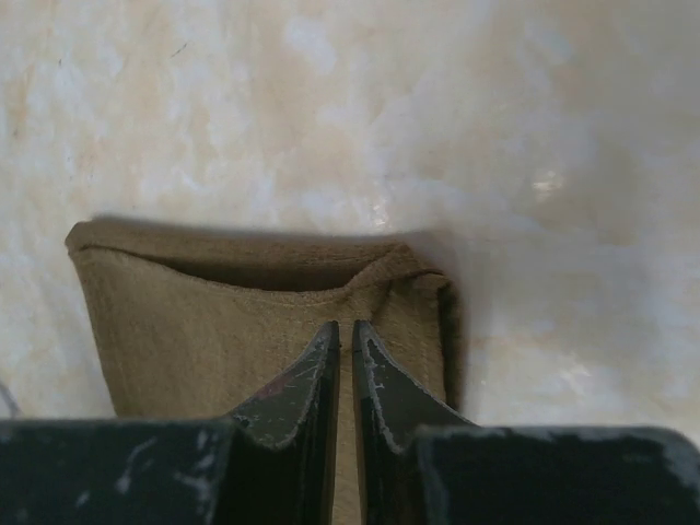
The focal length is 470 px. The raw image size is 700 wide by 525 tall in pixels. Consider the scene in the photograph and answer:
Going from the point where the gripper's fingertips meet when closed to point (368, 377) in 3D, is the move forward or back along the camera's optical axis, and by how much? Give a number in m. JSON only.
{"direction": "back", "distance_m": 0.051}

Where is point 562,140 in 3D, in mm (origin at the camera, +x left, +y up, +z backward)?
(-58, 33, -128)

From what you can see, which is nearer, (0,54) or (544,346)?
(544,346)

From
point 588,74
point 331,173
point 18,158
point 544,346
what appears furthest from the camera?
point 18,158

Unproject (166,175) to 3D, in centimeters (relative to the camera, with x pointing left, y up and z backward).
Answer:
(9.1, 4.3, -23.6)

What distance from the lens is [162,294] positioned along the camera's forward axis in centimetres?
26.3

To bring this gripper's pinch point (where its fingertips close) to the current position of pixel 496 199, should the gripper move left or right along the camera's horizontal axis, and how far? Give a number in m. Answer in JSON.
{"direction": "right", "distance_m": 0.046}

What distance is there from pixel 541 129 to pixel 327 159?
0.077 metres

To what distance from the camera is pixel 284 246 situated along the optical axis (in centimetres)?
19.8

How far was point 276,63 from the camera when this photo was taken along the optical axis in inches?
7.00

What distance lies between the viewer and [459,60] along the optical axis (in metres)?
0.139

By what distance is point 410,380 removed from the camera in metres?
0.096

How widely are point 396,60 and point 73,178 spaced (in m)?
0.231

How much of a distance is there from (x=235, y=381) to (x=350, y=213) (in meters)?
0.127

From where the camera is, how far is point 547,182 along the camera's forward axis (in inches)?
5.26

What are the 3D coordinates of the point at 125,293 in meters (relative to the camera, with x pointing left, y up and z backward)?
(0.133, -0.019, -0.281)

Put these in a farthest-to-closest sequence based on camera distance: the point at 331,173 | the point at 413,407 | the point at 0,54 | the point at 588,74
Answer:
the point at 0,54
the point at 331,173
the point at 588,74
the point at 413,407

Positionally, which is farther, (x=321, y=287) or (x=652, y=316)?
(x=321, y=287)

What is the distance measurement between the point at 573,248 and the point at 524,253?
0.014 meters

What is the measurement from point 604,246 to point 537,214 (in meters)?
0.020

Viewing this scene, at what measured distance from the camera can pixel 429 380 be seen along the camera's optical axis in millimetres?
170

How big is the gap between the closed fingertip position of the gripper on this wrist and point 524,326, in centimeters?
5.7

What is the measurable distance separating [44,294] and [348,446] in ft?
0.929

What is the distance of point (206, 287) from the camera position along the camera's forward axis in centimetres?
23.3

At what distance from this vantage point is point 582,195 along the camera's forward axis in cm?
12.9

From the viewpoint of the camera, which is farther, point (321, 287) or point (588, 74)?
point (321, 287)

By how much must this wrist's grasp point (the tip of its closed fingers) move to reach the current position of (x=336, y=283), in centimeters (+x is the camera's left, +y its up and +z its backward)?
(0.4, 1.3, -3.9)
